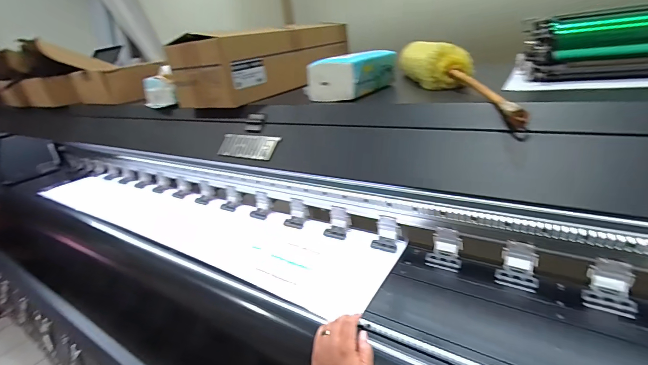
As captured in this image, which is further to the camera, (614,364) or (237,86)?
(237,86)

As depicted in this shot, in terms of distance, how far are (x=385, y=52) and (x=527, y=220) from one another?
427 millimetres

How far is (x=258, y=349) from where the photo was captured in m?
0.805

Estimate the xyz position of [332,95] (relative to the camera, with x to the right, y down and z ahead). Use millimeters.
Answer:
(16, -155, 597)

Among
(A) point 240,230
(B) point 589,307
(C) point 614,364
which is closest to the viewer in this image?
(C) point 614,364

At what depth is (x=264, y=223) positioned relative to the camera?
995 mm

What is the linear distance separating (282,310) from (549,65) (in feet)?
2.092

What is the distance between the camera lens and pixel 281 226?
965 mm

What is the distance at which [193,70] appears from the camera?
2.249 feet

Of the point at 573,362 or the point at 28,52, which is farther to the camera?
the point at 28,52

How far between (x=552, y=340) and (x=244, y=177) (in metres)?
0.829

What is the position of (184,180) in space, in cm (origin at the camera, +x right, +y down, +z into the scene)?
(-53.0, -0.7, 126.6)

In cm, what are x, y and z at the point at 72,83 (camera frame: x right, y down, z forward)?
(-83.6, -33.0, 111.0)

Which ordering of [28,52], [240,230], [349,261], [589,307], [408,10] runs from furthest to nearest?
[408,10] > [28,52] > [240,230] > [349,261] > [589,307]

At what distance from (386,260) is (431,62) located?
1.403 feet

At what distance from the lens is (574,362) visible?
497 mm

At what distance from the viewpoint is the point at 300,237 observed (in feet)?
2.934

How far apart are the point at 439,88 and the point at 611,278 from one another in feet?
1.474

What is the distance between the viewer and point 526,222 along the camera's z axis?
654 millimetres

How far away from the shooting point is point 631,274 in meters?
0.568

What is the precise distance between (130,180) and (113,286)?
19.63 inches

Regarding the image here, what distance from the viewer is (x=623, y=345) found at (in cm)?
51.0

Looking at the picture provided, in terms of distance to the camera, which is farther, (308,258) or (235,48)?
(308,258)
